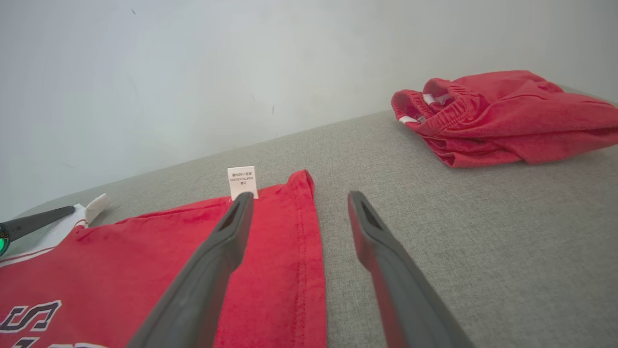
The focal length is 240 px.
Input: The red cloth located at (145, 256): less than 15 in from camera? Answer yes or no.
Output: yes
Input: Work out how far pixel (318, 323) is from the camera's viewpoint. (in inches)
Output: 5.1 in
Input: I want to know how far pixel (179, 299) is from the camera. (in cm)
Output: 6.2 cm
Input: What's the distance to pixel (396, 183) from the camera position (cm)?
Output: 19.8 cm
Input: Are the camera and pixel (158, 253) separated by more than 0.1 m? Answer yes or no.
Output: yes
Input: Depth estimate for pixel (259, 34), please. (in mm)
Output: 410 mm
